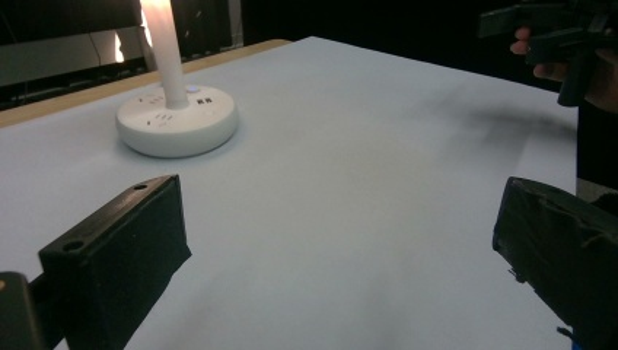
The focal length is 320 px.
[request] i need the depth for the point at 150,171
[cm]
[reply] Looks like 28.3 cm.
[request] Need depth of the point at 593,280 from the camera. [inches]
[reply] Approximately 2.5 in.
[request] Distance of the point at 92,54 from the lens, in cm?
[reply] The point at 92,54 sits about 137.8 cm away.
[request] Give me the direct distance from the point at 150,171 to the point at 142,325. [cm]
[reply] It comes to 14.9 cm.
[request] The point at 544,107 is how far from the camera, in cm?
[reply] That's 44.7 cm.
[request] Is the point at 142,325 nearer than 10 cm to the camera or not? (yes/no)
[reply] No.
